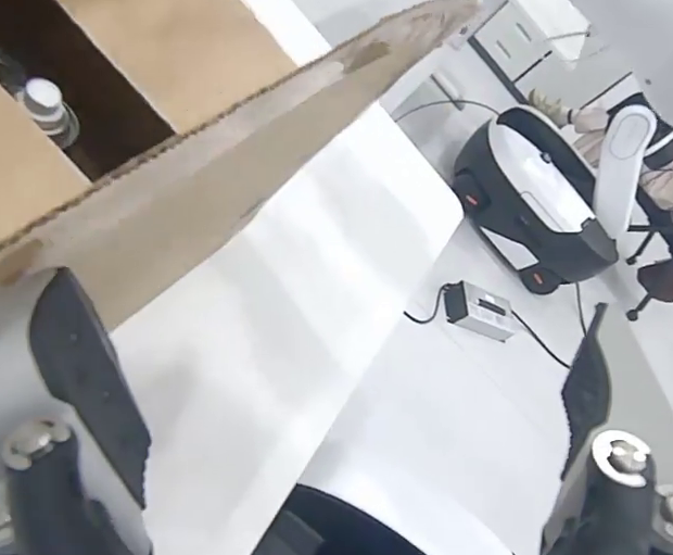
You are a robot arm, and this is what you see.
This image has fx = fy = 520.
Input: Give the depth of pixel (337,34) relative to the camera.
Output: 85.3 in
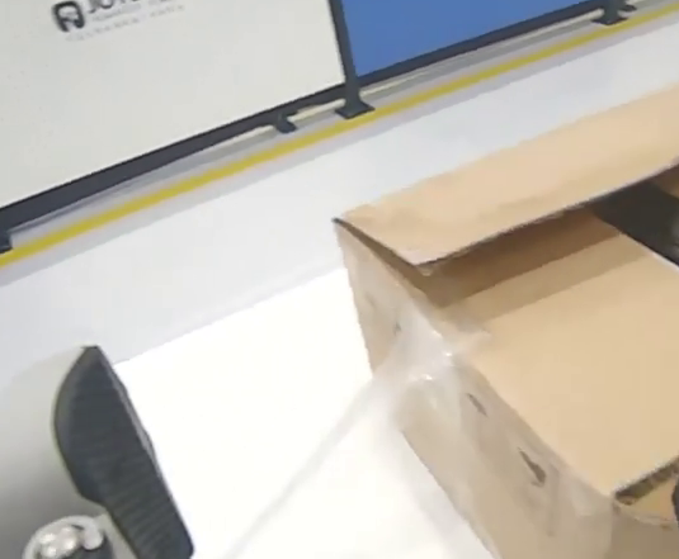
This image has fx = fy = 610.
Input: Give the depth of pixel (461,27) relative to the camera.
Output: 110.4 in
